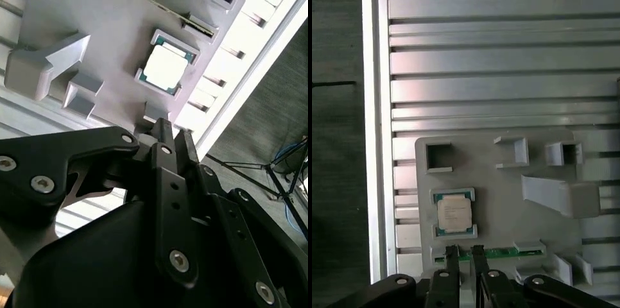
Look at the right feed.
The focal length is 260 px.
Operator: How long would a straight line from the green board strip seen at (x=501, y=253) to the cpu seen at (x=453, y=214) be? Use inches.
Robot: 3.1in.
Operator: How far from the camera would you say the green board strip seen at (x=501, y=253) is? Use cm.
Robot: 32.7cm.
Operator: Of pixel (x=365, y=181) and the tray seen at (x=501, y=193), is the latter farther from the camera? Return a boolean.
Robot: False
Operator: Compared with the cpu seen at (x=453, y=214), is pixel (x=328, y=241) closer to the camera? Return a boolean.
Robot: False
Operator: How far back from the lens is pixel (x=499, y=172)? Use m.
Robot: 0.348m.
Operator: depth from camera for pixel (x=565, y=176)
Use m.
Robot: 0.357m.
